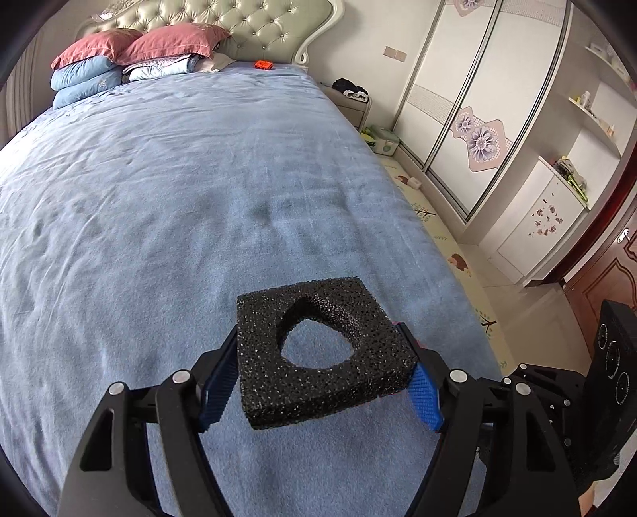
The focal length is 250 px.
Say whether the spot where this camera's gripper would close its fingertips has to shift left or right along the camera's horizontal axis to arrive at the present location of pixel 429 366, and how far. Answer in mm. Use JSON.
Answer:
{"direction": "right", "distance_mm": 42}

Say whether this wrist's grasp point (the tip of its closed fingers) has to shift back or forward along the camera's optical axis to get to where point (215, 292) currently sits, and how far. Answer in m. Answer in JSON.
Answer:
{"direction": "forward", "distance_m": 0.045}

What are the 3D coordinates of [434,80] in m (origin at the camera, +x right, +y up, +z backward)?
(0.867, 1.399, -1.297)

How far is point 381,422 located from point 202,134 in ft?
1.551

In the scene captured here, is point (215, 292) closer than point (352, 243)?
Yes

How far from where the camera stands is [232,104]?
48.5 cm

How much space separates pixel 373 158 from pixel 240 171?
27.1 cm

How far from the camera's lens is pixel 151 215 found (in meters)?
0.210

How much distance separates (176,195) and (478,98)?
5.535ft

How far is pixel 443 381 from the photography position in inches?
2.84

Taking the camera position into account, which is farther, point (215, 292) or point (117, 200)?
point (117, 200)

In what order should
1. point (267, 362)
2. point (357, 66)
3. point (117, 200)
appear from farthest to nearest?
point (357, 66)
point (117, 200)
point (267, 362)

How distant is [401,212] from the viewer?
13.12 inches

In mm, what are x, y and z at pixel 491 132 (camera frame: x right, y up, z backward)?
(988, 770, -989)

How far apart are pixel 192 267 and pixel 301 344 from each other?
4.33 inches

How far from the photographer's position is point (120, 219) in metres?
0.195

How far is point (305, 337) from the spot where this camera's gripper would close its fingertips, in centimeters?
4.5

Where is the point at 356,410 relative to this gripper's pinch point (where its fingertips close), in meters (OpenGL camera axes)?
(0.025, -0.063, -0.013)

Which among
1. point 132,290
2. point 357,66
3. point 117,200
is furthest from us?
point 357,66

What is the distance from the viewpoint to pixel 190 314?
0.158 metres

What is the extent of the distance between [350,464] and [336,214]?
24.9 centimetres

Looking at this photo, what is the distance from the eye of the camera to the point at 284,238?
0.234m

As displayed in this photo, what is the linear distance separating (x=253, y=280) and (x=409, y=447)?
0.177m

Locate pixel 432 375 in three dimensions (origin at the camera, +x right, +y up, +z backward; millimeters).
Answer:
(41, -40, -76)

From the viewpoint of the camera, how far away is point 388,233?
0.289m

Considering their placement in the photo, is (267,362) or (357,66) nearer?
(267,362)

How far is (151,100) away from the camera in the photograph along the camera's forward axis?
1.565 ft
